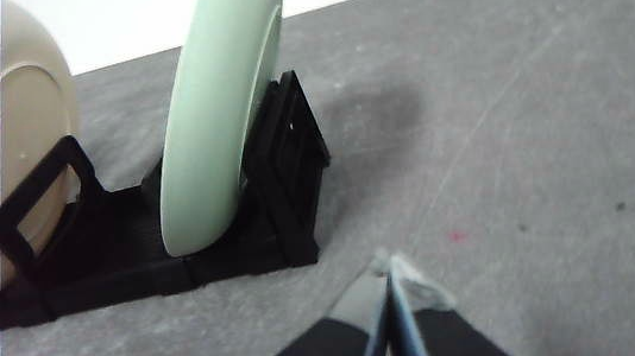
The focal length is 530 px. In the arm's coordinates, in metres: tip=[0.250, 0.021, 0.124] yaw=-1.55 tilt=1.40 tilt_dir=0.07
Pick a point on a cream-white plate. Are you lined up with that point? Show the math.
Cream-white plate: pixel (30, 131)
Going straight down, the gripper lands: below the image
Offset right in the image ≈ -0.242 m
Offset up in the image ≈ 0.205 m
Image right, in the arm's axes = (cos(yaw), sin(yaw)) = (cos(-1.55), sin(-1.55)) = (0.021, -1.000)
Image up, in the arm's axes = (-sin(yaw), cos(yaw)) = (1.000, 0.021)
Move = offset right × image right + offset up × image up = -0.242 × (0.021, -1.000) + 0.205 × (1.000, 0.021) = (0.200, 0.246) m
Goal = tip + move = (0.250, 0.021) + (0.200, 0.246) = (0.450, 0.267) m
Distance to move = √(0.200² + 0.246²) = 0.317 m
Lined up (within 0.02 m)? 0.317 ≥ 0.02, so no
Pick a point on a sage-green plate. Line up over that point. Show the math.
Sage-green plate: pixel (220, 90)
Going straight down, the gripper lands: below the image
Offset right in the image ≈ -0.073 m
Offset up in the image ≈ 0.117 m
Image right, in the arm's axes = (cos(yaw), sin(yaw)) = (cos(-1.55), sin(-1.55)) = (0.021, -1.000)
Image up, in the arm's axes = (-sin(yaw), cos(yaw)) = (1.000, 0.021)
Move = offset right × image right + offset up × image up = -0.073 × (0.021, -1.000) + 0.117 × (1.000, 0.021) = (0.115, 0.075) m
Goal = tip + move = (0.250, 0.021) + (0.115, 0.075) = (0.365, 0.096) m
Distance to move = √(0.115² + 0.075²) = 0.137 m
Lined up to begin with (within 0.02 m)? 0.137 ≥ 0.02, so no
